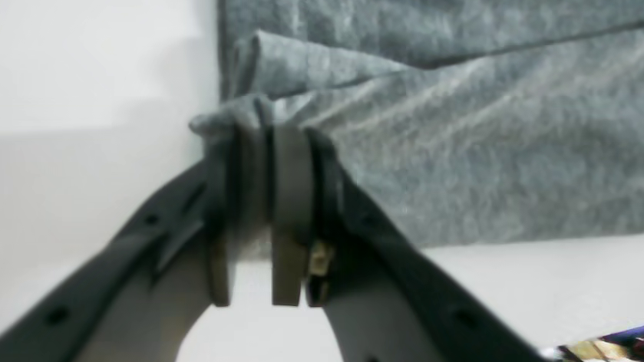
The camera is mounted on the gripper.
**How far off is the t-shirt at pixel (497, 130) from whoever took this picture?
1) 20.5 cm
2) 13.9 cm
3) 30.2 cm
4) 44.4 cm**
2

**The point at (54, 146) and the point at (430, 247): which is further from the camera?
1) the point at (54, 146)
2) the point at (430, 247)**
2

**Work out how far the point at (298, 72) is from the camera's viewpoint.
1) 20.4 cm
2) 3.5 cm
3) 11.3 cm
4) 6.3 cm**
3

